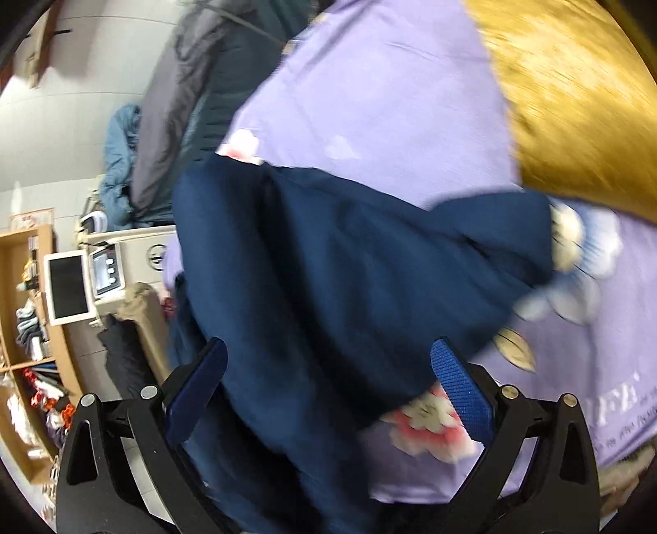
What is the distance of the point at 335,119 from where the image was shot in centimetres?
29.3

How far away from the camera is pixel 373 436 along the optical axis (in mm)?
293

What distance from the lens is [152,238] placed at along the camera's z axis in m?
1.043

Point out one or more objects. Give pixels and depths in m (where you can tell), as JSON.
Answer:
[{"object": "white screen", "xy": [67, 287]}, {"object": "sheet", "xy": [370, 103], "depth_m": 0.258}, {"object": "wooden shelf", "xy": [24, 329]}, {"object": "gold cloth", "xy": [575, 103]}]

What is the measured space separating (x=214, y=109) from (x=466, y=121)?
0.881 metres

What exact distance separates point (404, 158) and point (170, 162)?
3.645 feet

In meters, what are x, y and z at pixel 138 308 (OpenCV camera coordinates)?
(-0.470, 0.106, 0.497)

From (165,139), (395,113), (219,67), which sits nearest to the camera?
(395,113)

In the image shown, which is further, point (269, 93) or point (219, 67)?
point (219, 67)

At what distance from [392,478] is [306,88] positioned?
61.0 centimetres

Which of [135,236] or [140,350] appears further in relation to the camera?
[135,236]

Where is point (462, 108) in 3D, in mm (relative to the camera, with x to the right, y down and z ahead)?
(135, -157, 188)

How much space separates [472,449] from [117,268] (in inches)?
54.50

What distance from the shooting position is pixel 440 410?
23.2 cm

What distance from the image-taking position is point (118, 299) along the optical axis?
2.888ft

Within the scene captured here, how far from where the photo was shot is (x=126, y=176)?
44.14 inches

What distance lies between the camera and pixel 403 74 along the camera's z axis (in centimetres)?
22.0

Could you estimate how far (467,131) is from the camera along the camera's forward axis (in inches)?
7.52
